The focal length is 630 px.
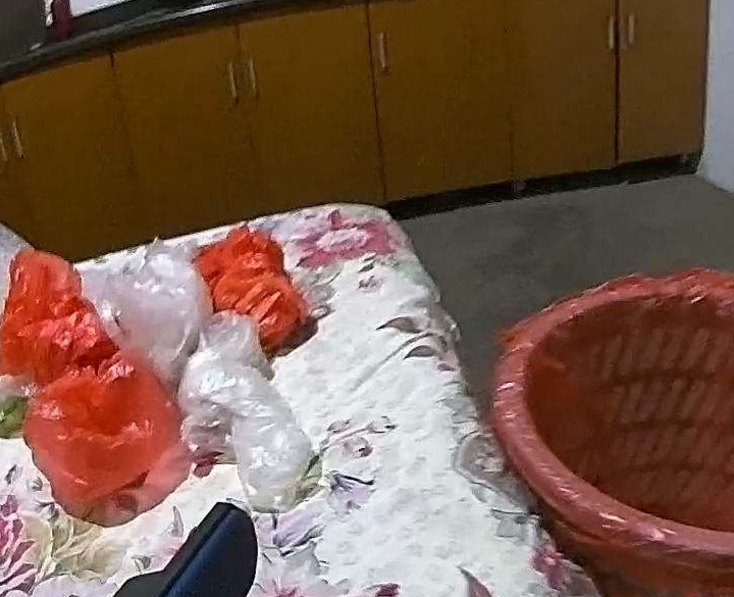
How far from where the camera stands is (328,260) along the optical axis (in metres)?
0.592

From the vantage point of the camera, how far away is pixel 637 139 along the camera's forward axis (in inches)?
78.17

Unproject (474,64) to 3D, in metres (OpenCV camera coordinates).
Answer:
(0.301, -0.712, 1.805)

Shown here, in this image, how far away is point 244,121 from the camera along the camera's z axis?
1789 mm

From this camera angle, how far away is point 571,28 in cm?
177.9

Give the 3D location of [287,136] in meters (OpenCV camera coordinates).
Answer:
(-0.248, -0.477, 1.829)

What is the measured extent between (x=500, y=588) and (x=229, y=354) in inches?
9.22

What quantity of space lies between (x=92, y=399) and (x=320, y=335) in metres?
0.185

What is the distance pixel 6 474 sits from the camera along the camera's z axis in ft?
1.263

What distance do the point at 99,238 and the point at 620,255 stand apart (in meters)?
1.565

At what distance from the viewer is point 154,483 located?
35.1cm

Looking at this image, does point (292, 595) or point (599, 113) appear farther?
point (599, 113)

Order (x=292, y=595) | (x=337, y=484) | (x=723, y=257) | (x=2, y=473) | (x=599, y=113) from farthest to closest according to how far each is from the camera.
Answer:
(x=599, y=113) > (x=723, y=257) > (x=2, y=473) > (x=337, y=484) > (x=292, y=595)

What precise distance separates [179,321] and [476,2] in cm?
163.8

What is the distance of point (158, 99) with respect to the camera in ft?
5.639

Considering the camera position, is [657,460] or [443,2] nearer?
[657,460]

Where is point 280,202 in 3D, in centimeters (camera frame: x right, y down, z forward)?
(-27.2, -29.2, 192.1)

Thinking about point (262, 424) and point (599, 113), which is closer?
point (262, 424)

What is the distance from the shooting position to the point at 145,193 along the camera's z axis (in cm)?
183.1

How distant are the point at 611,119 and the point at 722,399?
171.1 cm

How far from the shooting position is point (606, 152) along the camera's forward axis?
78.55 inches

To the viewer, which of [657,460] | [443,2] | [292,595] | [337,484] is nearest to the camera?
[292,595]

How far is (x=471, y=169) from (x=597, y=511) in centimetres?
177.4
